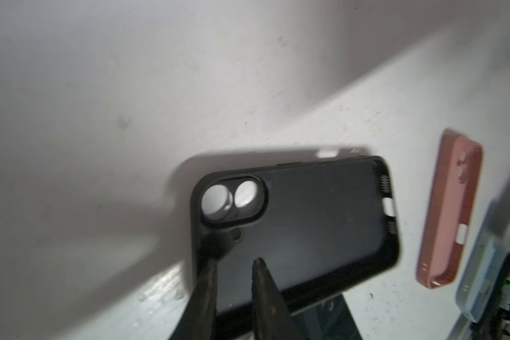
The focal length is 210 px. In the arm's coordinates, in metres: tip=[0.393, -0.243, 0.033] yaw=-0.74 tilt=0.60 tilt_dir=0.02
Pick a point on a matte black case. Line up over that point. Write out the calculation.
Matte black case: at (324, 235)
Where the gripper would land: (219, 253)
Gap right in the picture ≈ 0.072 m
Gap up in the picture ≈ -0.005 m, after correcting for the viewing angle (in raw pixels, the point is above the landing spot)
Picture right, in the arm's axes = (cos(yaw), sin(yaw)) = (cos(-0.74), sin(-0.74)) = (0.738, -0.674)
Picture up, in the arm's axes = (-sin(yaw), cos(yaw)) = (0.674, 0.738)
Move = gap right × picture right + gap up × picture up = 0.072 × (0.738, -0.674) + (-0.005) × (0.674, 0.738) = (0.050, -0.052) m
New position = tip + move = (0.393, -0.243) + (0.050, -0.052) = (0.443, -0.295) m
Length of the move = √(0.050² + (-0.052)²) = 0.072 m
Lined up before moving (within 0.02 m)? 0.072 ≥ 0.02, so no
